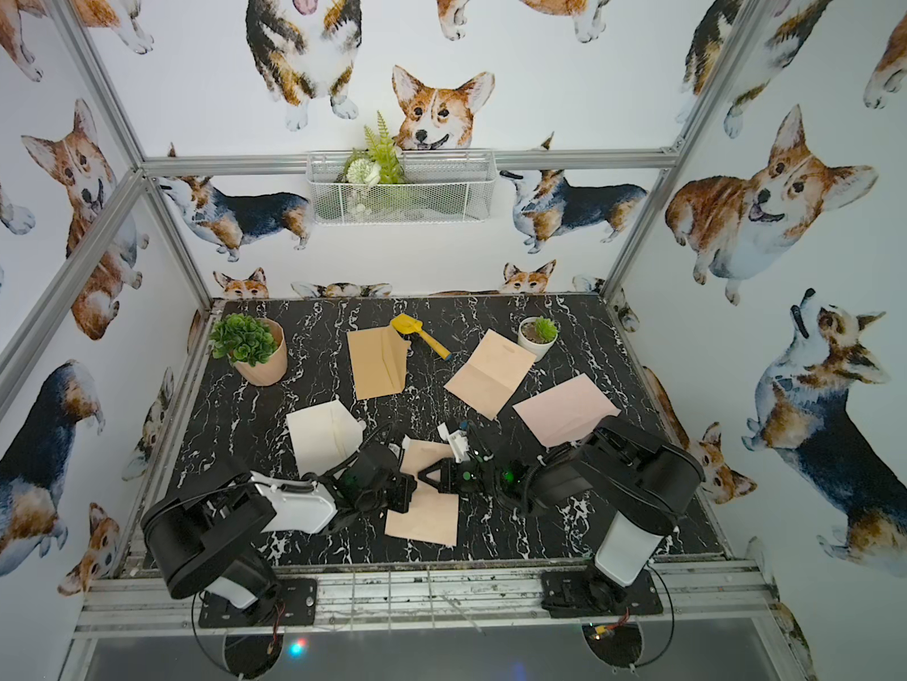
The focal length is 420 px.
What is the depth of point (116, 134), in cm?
86.4
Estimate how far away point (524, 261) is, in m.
1.191
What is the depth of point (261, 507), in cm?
46.8
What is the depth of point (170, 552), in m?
0.442
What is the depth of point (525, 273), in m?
1.232
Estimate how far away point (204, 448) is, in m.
0.952
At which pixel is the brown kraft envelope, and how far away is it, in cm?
(379, 356), 110.5 cm
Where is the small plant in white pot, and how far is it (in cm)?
(539, 333), 102.7 cm
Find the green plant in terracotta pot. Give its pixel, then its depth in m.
(258, 347), 0.929 m
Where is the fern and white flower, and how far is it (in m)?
(371, 167), 0.833 m
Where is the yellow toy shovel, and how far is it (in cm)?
(407, 325), 115.1 cm
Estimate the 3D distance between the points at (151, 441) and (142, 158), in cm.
63.3
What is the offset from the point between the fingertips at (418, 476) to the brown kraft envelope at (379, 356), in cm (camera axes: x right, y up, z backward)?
-8.8, 24.5, -20.5
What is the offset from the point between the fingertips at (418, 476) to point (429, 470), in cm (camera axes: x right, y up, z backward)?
2.2, 1.9, 2.3
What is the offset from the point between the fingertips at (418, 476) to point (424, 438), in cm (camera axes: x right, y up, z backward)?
1.9, 6.5, -5.9
